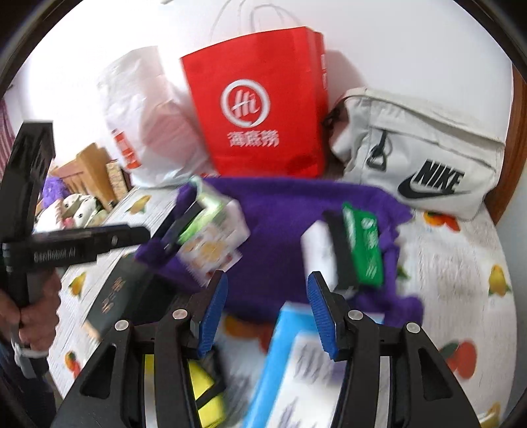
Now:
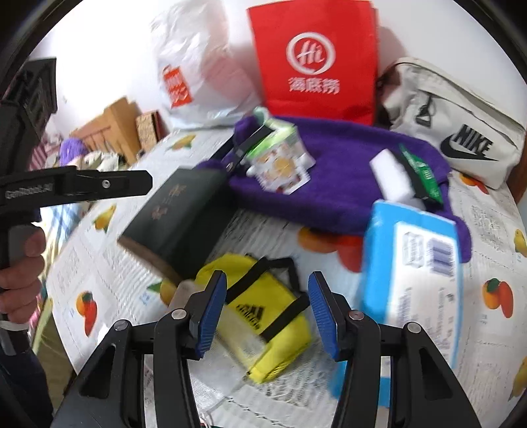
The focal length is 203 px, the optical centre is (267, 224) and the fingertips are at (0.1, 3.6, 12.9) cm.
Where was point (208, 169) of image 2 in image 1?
[141, 262]
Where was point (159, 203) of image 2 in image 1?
[107, 297]
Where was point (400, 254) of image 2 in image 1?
[292, 369]
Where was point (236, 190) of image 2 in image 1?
[168, 280]
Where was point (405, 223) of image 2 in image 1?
[307, 334]
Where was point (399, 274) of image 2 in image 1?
[284, 390]
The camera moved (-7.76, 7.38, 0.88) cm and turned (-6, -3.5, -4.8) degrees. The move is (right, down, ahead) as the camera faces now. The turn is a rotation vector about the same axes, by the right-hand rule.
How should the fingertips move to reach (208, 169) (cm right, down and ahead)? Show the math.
Same point in image 1: (141, 262)
Lens distortion: too large to triangulate
Estimated depth: about 21.2 cm
Right of the camera: about -6.6 cm
Down from the camera: about -6.0 cm
From the fingertips = (right, down, depth) - fingertips = (-6.6, -6.0, 21.2) - (0.1, 3.6, 12.9) = (-6.7, -9.6, 8.3) cm
Would the fingertips close on that exact spot? no
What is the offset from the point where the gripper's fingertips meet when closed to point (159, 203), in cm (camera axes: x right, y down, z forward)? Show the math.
Same point in image 1: (107, 297)
Lens distortion: too large to triangulate
Estimated depth: about 18.9 cm
Right of the camera: about -11.2 cm
Down from the camera: about -2.1 cm
From the fingertips = (right, down, depth) - fingertips = (-11.2, -2.1, 18.9) - (0.1, 3.6, 12.9) = (-11.3, -5.7, 6.0) cm
Would the fingertips close on that exact spot? no
